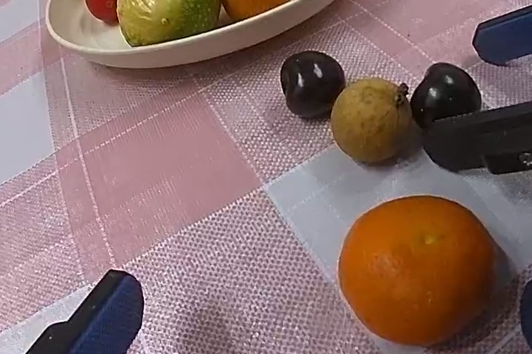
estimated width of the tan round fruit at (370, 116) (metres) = 0.026
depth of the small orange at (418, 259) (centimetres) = 10.1
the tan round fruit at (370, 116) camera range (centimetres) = 14.1
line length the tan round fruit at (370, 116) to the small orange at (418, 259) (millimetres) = 54
